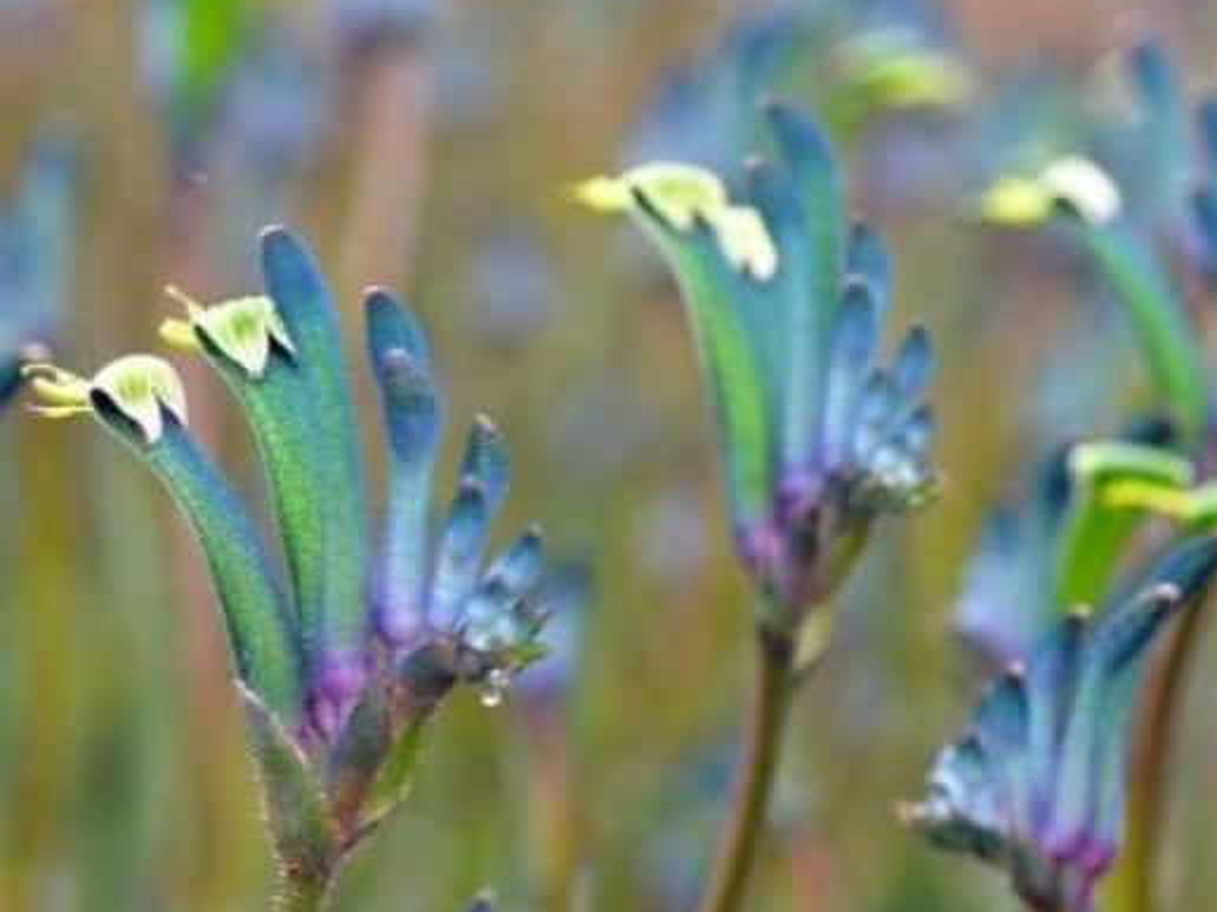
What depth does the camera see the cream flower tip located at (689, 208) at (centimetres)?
37.9
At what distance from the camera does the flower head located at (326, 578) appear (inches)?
13.1
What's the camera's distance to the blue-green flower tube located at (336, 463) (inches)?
13.2
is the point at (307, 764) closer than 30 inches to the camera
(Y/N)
Y
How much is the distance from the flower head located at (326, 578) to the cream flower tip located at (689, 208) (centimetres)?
6.0
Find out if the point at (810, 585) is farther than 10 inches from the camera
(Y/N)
Y
